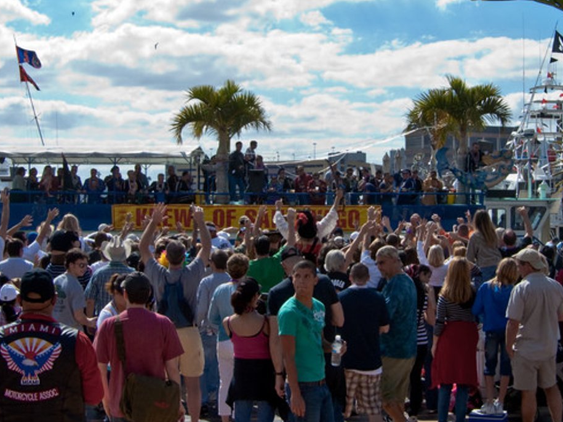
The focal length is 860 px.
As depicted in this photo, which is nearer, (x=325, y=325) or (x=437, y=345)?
(x=325, y=325)

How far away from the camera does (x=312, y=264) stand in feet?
21.0

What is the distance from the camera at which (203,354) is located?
804 cm

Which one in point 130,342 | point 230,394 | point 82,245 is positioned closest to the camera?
point 130,342

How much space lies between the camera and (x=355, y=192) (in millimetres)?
24762

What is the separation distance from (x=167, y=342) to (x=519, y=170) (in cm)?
2556

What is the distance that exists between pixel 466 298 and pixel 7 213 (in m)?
5.94

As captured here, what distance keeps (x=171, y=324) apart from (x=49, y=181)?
1943 centimetres

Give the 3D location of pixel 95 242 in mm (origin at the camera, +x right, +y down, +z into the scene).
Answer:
(-2353, 387, 11060)

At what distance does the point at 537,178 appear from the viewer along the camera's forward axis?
17.9 m

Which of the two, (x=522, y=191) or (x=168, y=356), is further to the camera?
(x=522, y=191)

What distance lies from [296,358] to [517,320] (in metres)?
2.36

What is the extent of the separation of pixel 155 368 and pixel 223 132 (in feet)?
86.0

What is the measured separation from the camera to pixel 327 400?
21.2 feet

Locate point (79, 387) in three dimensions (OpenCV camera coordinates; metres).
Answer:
(-1.02, 0.89, 4.47)

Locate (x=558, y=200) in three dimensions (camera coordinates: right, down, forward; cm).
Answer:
(794, -28, 2411)

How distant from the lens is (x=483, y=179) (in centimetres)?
2745

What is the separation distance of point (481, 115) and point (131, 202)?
47.8 feet

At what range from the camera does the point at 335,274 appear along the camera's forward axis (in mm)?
7732

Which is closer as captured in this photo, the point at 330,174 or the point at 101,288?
the point at 101,288

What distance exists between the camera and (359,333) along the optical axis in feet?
23.4

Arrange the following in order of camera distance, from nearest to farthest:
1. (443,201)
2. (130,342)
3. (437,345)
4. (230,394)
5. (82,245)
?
1. (130,342)
2. (230,394)
3. (437,345)
4. (82,245)
5. (443,201)

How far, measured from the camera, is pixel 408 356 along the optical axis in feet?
25.4
